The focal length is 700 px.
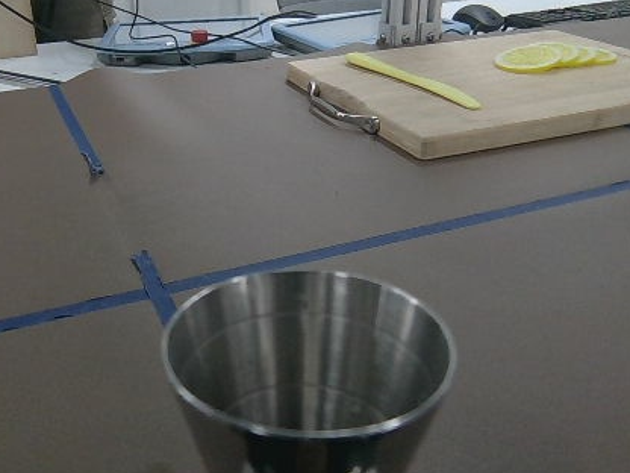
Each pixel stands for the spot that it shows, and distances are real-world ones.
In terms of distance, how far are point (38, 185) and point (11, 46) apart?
0.814 meters

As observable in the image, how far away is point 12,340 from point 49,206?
0.454 feet

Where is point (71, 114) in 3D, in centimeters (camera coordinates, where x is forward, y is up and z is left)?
(58.0, 10.4, 20.7)

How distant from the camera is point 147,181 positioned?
1.506 ft

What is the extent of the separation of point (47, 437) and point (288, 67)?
1.563ft

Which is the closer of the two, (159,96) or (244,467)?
(244,467)

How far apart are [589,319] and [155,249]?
0.218 metres

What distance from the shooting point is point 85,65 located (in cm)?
111.1

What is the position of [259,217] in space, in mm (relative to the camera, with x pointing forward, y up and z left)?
(418, 11, 33)

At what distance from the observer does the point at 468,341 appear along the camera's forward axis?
12.42 inches

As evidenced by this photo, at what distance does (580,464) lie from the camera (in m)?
0.256

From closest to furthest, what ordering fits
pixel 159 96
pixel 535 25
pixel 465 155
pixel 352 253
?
1. pixel 352 253
2. pixel 465 155
3. pixel 159 96
4. pixel 535 25

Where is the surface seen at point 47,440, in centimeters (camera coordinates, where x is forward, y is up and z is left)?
(25.5, -7.5, 9.8)

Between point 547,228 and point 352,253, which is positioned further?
point 547,228

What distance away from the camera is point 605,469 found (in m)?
0.254

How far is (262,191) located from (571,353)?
0.693 ft

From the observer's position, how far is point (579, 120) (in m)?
0.539

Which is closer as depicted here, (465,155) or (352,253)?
(352,253)

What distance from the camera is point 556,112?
1.759 feet

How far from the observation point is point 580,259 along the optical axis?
1.247 feet

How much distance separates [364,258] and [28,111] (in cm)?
36.6

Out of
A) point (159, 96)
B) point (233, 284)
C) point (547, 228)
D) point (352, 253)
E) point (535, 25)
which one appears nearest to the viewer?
point (233, 284)

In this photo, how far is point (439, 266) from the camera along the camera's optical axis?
0.372 m
